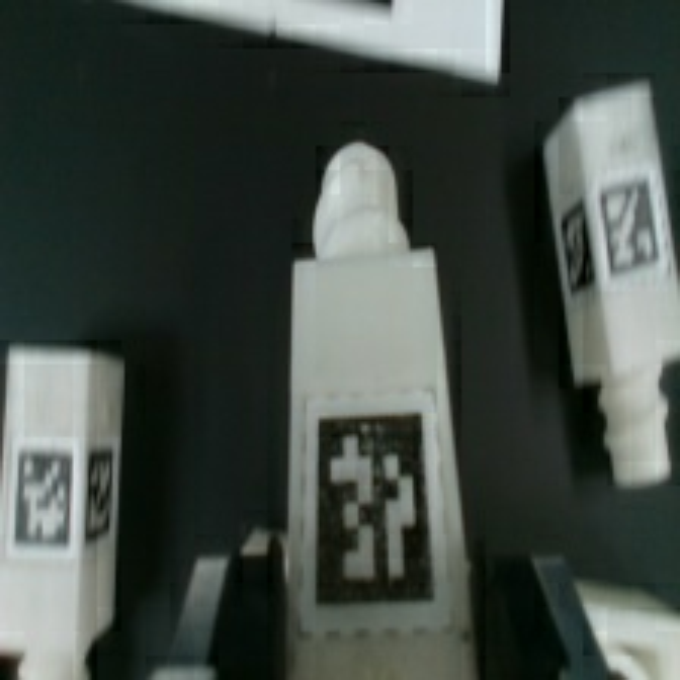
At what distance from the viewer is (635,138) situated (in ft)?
0.612

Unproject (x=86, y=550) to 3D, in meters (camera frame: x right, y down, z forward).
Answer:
(-0.095, 0.045, 0.177)

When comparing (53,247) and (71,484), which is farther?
(53,247)

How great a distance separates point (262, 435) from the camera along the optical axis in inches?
8.14

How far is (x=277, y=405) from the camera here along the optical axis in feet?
0.682

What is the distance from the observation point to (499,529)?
0.676 feet

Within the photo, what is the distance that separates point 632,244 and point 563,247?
2.8cm

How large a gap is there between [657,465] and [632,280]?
44 mm

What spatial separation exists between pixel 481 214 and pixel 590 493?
83 millimetres

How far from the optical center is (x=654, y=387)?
19.0 cm

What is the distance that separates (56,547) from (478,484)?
165mm

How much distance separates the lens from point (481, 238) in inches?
8.44

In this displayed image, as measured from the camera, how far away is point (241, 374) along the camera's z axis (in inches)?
8.21

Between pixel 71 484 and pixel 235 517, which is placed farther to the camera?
pixel 235 517

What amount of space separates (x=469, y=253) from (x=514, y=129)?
39 millimetres

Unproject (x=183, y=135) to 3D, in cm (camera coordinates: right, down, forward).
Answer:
(-7.2, -5.0, 21.5)

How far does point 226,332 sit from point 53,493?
2.84 inches

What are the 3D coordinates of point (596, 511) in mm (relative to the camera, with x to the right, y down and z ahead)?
(108, 43, 207)

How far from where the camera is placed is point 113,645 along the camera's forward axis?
200 mm

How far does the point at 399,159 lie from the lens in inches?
8.50

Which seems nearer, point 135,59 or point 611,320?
point 611,320
